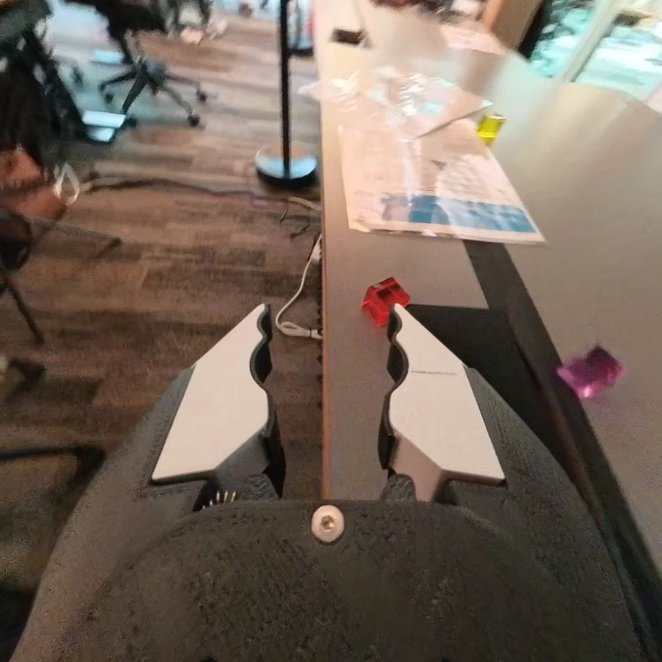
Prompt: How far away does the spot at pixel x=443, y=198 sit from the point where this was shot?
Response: 13.0 in

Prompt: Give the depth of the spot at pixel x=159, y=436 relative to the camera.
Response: 2.8 in

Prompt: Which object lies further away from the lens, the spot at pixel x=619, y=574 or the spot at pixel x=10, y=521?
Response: The spot at pixel x=10, y=521

